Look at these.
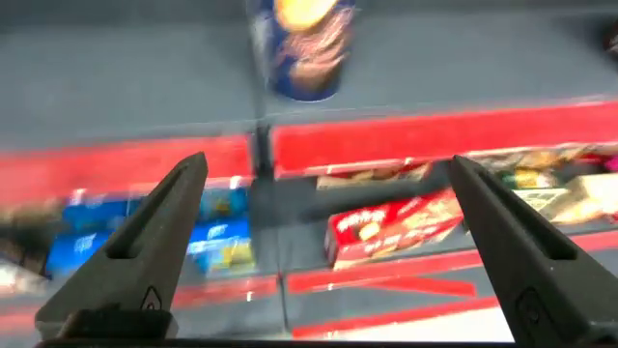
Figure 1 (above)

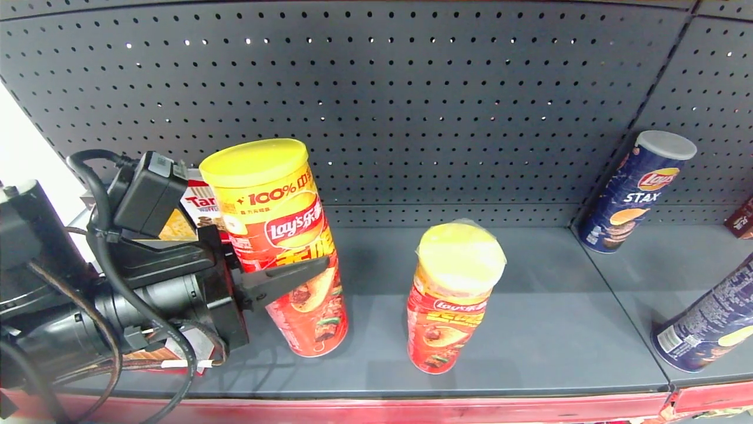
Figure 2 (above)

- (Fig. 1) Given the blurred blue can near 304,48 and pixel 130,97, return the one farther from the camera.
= pixel 130,97
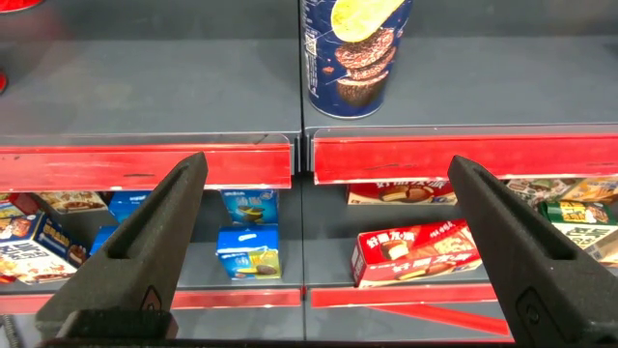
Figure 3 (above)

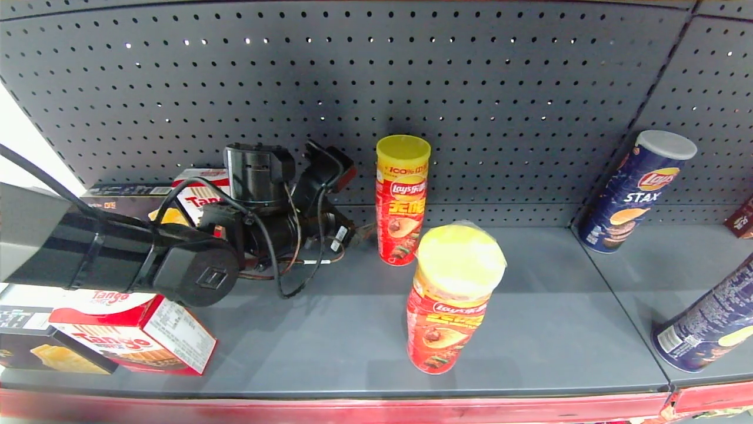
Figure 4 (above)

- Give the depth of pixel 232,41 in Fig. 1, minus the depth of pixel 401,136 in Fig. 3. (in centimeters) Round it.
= 4
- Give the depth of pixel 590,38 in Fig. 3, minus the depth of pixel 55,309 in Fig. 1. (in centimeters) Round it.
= 25
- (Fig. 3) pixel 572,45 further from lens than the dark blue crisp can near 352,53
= Yes
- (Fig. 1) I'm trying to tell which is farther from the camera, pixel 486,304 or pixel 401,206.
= pixel 486,304
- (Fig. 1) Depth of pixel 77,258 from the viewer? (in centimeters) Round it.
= 43
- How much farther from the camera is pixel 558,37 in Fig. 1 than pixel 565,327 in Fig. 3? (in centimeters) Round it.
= 23
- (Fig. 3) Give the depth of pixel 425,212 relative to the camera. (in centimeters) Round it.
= 61
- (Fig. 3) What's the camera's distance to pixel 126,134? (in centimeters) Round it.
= 26
